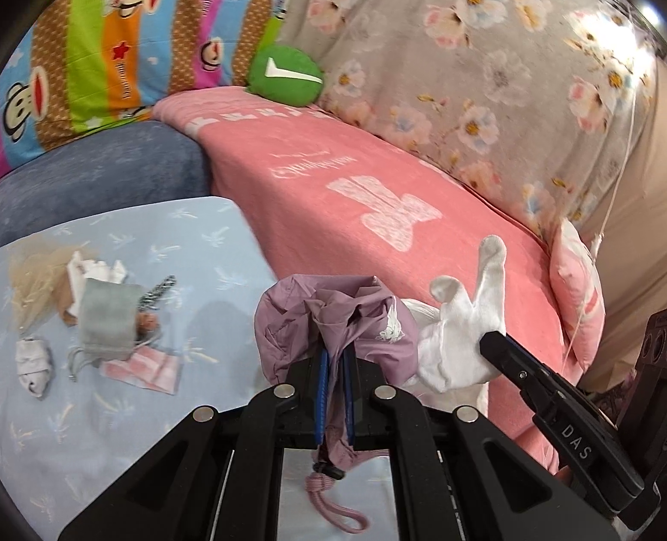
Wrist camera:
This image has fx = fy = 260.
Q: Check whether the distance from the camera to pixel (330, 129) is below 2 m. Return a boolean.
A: True
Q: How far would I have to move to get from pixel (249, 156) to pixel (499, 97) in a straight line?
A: 0.829 m
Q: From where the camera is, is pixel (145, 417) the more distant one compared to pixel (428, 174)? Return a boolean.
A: False
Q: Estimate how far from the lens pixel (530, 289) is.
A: 0.534 m
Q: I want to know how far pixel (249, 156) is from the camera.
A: 0.541 m
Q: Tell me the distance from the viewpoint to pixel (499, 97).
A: 0.622 m
